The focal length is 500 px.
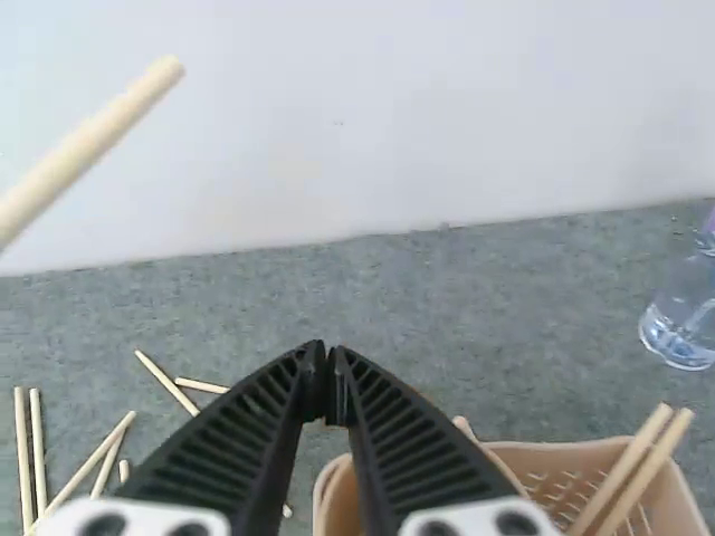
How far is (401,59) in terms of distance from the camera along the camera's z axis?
0.448m

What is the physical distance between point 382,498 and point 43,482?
392mm

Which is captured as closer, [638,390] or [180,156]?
[638,390]

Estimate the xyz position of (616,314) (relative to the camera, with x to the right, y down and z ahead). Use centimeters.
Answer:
(21.7, 4.0, 44.2)

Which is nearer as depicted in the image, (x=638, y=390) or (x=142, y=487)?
(x=142, y=487)

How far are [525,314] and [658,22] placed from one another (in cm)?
29.9

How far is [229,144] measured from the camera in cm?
47.2

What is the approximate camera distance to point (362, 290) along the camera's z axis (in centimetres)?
47.3

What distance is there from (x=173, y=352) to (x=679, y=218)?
1.723 ft

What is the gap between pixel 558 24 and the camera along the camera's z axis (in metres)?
0.451

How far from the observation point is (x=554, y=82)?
1.604ft

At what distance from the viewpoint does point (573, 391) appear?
1.296 ft

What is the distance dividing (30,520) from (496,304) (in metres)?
0.396

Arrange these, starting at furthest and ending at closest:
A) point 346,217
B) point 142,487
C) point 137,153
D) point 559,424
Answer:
point 346,217
point 137,153
point 559,424
point 142,487

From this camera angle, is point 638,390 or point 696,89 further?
point 696,89

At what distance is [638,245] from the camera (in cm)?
50.7

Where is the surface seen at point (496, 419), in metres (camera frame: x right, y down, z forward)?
(0.098, 0.114, 0.383)

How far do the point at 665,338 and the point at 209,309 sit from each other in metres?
0.398

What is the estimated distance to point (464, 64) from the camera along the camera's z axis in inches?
18.17

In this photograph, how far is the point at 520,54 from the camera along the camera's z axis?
0.464 metres

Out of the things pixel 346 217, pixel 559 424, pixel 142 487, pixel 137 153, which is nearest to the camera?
pixel 142 487

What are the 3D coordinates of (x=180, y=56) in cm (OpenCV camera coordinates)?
(-15.3, -17.5, 41.5)

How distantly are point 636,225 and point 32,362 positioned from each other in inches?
23.51
